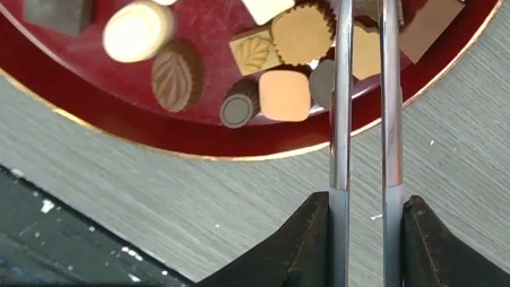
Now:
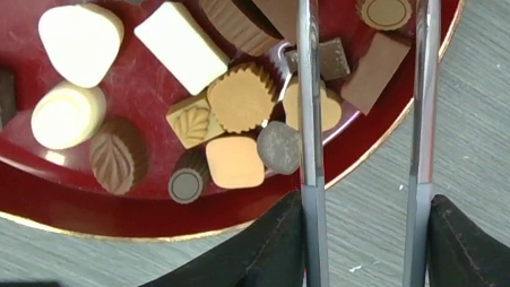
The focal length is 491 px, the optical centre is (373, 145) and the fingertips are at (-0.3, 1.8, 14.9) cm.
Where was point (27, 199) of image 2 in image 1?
[85, 105]
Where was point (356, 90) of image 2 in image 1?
[409, 40]
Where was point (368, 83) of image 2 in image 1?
[420, 34]
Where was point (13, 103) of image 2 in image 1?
[89, 12]
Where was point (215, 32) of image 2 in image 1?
out of view
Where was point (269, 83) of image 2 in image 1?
[330, 22]
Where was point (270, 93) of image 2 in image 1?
[330, 31]
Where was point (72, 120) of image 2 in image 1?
[142, 35]
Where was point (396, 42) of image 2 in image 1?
out of view
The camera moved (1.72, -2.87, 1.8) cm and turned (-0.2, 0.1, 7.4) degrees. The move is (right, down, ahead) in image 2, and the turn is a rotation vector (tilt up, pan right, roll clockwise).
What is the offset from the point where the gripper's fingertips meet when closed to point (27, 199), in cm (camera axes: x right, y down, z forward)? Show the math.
In image 1: (85, 105)
Lens distortion: small
Corrected for the turn = (85, 105) rotated by (0.2, -0.1, -7.4) degrees = (81, 141)
Disparity in y = 141 - 199 = -58 px
Pixels from centre = 141 - 145 = -4 px
Depth = (focal length * move down - pixels from centre * move ahead) / disparity = (491 * (-2.87) - (-4) * 1.8) / (-58) = (-1409.17 - (-7.2)) / (-58) = -1401.97 / (-58) = 24.2 cm
Right of the camera ~ -17.3 cm
Down from the camera ~ 2.7 cm
Offset = (right, down, depth) - fingertips = (-17.3, 2.7, 24.2) - (-0.3, 1.8, 14.9) = (-17.0, 0.9, 9.3) cm
Between the fingers? no
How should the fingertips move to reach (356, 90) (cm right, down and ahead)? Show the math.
In image 1: (409, 40)
Lens distortion: small
Corrected for the turn = (409, 40) rotated by (0.2, -0.1, -7.4) degrees = (394, 35)
Disparity in y = 35 - 90 = -55 px
Pixels from centre = 35 - 145 = -110 px
Depth = (focal length * move down - pixels from centre * move ahead) / disparity = (491 * (-2.87) - (-110) * 1.8) / (-55) = (-1409.17 - (-198)) / (-55) = -1211.17 / (-55) = 22.0 cm
Right of the camera = (x - centre x) * depth / focal length = (356 - 373) * 22.0 / 491 = -0.8 cm
Down from the camera = (y - centre y) * depth / focal length = (90 - 145) * 22.0 / 491 = -2.5 cm
Offset = (right, down, depth) - fingertips = (-0.8, -2.5, 22.0) - (-0.3, 1.8, 14.9) = (-0.5, -4.3, 7.1) cm
Between the fingers? no
